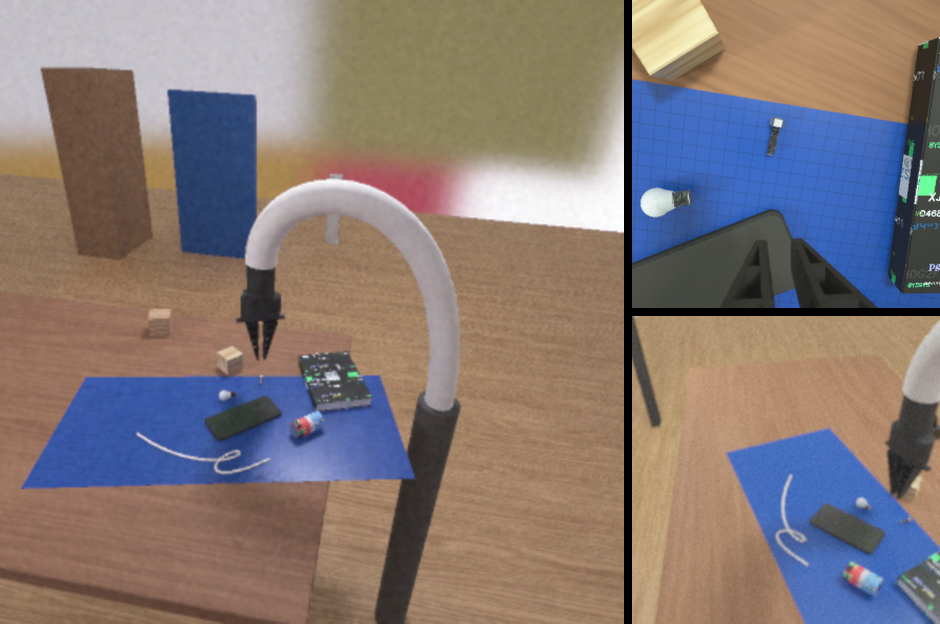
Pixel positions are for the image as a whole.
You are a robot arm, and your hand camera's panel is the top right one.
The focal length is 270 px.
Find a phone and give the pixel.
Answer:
(700, 274)

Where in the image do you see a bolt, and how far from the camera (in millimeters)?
[774,134], 186 millimeters

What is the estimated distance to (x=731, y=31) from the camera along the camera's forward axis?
0.578 feet

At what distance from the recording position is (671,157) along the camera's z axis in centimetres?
18.6

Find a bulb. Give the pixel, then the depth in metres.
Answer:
(665, 201), 0.174 metres

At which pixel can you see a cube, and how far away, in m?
(664, 22), 0.131 m

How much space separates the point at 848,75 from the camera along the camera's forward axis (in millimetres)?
193

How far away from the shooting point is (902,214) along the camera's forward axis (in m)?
0.21

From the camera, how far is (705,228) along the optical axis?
0.20 meters
